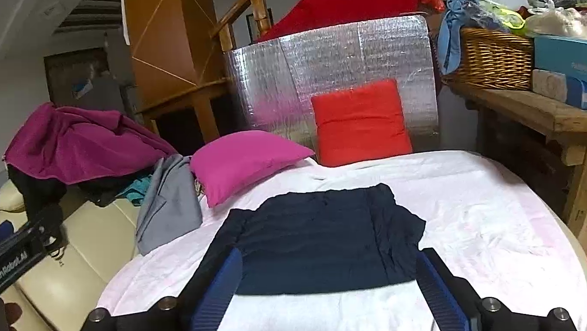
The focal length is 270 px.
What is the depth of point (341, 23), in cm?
111.5
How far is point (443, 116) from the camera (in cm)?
124.0
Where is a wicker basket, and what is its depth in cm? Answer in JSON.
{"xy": [494, 60], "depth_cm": 71.5}
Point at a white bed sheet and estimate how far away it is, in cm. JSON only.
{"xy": [475, 230], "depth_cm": 54.7}
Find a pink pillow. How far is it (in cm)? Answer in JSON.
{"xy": [243, 160], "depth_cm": 86.6}
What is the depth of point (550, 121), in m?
0.453
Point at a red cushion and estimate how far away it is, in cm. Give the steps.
Pixel: (361, 125)
Opposite edges: (316, 130), (404, 115)
Size in the image = sqrt((404 - 316)^2 + (130 - 115)^2) = 89 px
Physical size: about 39.9 cm
Distance from the camera = focal length * physical size / size in the image = 270 * 39.9 / 89 = 121.0 cm
